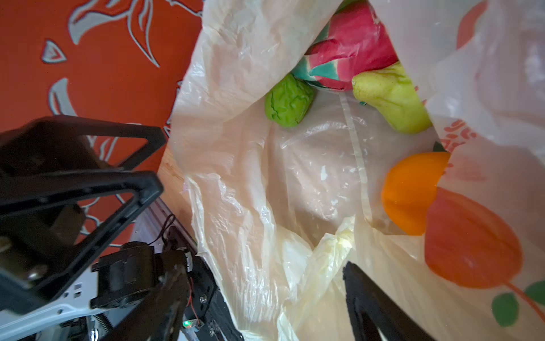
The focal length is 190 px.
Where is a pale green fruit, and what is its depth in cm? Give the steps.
Pixel: (385, 88)
Edges: (373, 70), (406, 133)
Span in pixels = sqrt((406 - 373)^2 + (133 - 70)^2) = 71 px
Actual span ≈ 6.7 cm
Distance = focal length * actual span / span in pixels = 190 * 6.7 / 71 = 17.9 cm
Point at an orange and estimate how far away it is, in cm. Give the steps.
Pixel: (409, 189)
Edges: (398, 225), (422, 153)
Span in pixels = sqrt((422 - 398)^2 + (225 - 153)^2) = 76 px
Actual span ≈ 6.4 cm
Distance = focal length * actual span / span in pixels = 190 * 6.4 / 76 = 16.0 cm
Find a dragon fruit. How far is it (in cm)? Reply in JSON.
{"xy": [350, 49], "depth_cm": 19.1}
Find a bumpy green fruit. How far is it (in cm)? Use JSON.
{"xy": [288, 100], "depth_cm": 25.2}
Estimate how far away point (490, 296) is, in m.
0.090
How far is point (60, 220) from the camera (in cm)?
12.7
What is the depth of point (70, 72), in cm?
42.0
